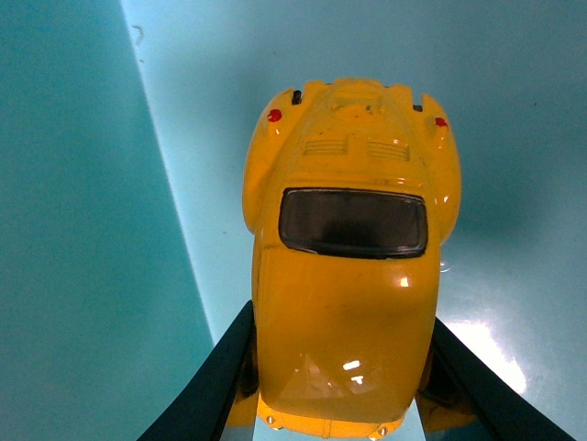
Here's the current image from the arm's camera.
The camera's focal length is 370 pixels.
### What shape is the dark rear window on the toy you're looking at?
It is a wide rectangle with rounded corners.

### Report the point-to-point distance between pixel column 257, row 198 and the yellow beetle toy at column 352, row 265.
about 2.5 cm

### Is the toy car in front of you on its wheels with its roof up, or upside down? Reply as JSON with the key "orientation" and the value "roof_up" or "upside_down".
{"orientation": "roof_up"}

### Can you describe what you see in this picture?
A glossy yellow-orange toy car, seen from above with its rear end toward the top, sits between the dark fingers of my gripper over a smooth teal and blue-grey surface.

